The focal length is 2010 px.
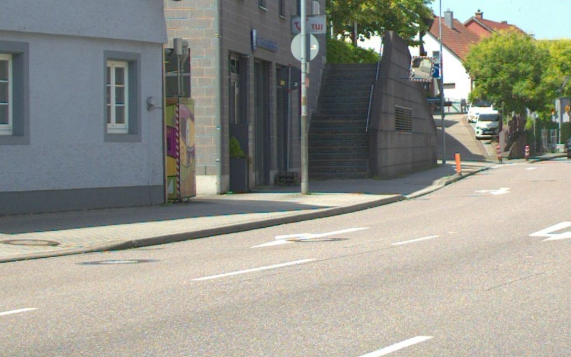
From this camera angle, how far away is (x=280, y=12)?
154 ft

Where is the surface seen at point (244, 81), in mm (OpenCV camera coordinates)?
(-857, -1989, 41782)

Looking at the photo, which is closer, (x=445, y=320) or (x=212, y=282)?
(x=445, y=320)

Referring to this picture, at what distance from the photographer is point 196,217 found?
31507 millimetres

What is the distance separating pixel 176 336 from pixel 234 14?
1097 inches

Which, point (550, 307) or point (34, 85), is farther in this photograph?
point (34, 85)

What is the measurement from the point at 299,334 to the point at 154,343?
1125 mm

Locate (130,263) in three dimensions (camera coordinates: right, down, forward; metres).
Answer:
(-1.70, 0.93, 22.14)

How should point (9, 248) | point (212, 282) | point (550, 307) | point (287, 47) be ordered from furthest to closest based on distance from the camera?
point (287, 47) > point (9, 248) > point (212, 282) > point (550, 307)

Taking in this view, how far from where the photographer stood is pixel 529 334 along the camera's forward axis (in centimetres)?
1413

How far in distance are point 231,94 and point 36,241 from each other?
15988 mm

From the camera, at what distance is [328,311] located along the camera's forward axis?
15.7 meters

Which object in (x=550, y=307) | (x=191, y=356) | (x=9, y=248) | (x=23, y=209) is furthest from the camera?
(x=23, y=209)

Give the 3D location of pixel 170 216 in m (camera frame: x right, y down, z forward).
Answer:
(-1.78, 0.59, 31.34)

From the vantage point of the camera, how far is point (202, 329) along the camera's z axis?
47.2 ft

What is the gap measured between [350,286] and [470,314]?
2618 mm

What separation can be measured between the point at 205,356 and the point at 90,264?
9506 millimetres

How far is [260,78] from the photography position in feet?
148

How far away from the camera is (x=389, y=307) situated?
16012mm

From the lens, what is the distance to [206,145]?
36876mm

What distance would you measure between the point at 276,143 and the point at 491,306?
32.6 meters

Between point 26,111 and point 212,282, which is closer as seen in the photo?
point 212,282

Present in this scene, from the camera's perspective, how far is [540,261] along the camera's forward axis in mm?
20836
